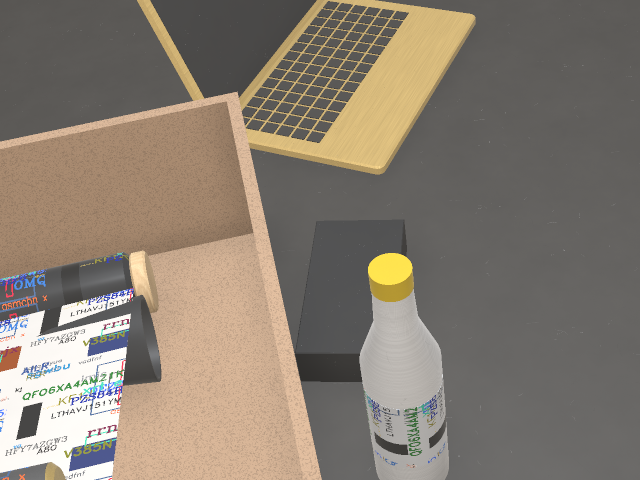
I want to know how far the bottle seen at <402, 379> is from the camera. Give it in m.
0.771 metres.
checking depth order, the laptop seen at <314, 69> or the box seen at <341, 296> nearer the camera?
The box.
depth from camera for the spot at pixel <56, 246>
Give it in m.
1.075 metres.
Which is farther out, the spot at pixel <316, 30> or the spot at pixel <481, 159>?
The spot at pixel <316, 30>.
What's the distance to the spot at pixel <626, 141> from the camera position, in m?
1.145 metres.
